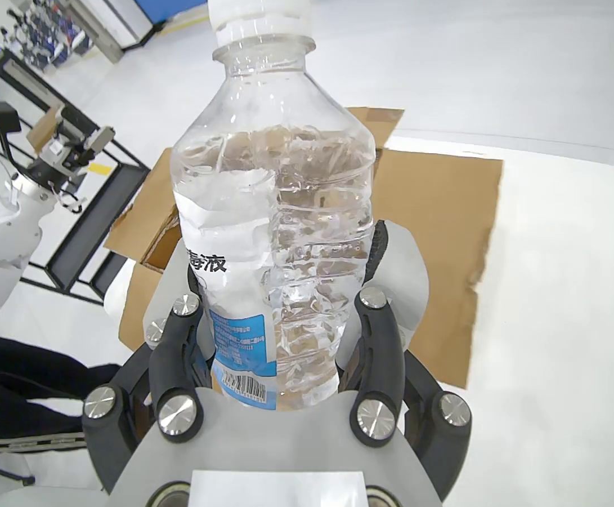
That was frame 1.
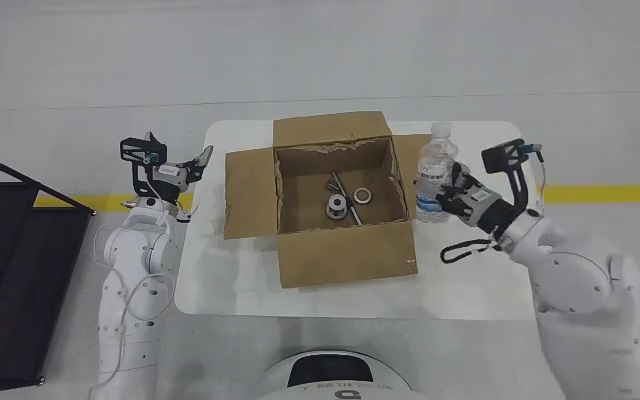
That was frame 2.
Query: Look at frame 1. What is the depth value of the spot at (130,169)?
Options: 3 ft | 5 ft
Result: 5 ft
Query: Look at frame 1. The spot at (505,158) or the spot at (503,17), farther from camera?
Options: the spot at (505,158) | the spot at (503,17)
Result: the spot at (503,17)
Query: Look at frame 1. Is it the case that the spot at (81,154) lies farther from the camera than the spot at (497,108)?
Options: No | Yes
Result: No
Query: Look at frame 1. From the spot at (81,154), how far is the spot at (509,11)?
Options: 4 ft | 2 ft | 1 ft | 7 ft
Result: 7 ft
